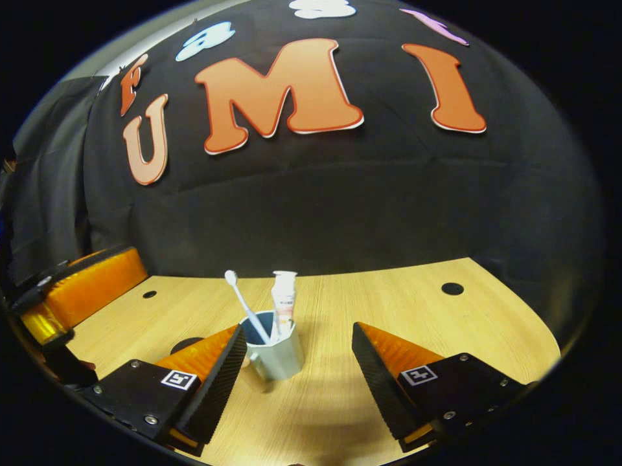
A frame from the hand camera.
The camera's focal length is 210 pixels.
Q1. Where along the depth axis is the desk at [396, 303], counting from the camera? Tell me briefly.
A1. Looks like 361 mm.

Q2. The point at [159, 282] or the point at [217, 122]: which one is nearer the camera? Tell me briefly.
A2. It looks like the point at [217, 122] is nearer.

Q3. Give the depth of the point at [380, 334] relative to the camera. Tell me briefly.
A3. About 116 mm.

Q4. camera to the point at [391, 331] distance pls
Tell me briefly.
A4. Looks like 289 mm.

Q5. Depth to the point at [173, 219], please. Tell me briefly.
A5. Estimated at 532 mm.

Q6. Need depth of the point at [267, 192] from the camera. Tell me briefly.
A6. About 460 mm from the camera.

